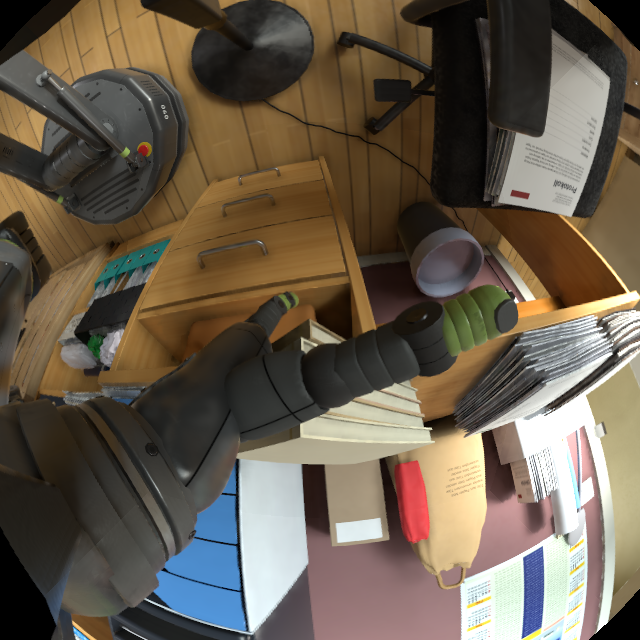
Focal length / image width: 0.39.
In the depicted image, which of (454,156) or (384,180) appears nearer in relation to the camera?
(454,156)

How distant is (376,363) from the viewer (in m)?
0.070

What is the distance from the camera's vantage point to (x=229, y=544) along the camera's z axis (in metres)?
0.176

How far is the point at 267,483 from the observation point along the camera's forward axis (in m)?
0.289

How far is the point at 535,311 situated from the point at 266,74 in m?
1.002

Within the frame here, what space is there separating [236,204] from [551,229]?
85.6 centimetres

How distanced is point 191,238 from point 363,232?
0.734 meters

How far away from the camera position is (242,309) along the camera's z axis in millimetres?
372

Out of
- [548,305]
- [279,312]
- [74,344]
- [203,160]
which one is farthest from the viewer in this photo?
[203,160]

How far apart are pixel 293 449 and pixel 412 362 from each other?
142mm

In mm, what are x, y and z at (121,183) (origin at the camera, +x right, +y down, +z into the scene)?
(-581, -400, 497)

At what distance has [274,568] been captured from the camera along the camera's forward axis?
0.215 metres

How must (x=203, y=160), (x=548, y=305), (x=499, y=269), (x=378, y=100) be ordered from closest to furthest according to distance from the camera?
(x=378, y=100) → (x=548, y=305) → (x=203, y=160) → (x=499, y=269)

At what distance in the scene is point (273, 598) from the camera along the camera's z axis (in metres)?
0.175

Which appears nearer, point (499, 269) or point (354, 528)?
point (354, 528)

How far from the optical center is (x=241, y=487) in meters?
0.216

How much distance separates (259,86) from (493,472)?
52.64 inches

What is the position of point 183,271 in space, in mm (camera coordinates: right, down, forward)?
(-255, -91, 417)

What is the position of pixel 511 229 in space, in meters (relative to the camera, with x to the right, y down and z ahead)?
(0.669, -0.316, 0.661)

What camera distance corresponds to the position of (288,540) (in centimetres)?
30.0

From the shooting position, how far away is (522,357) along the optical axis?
243 mm

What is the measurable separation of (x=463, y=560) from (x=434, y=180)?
747 mm
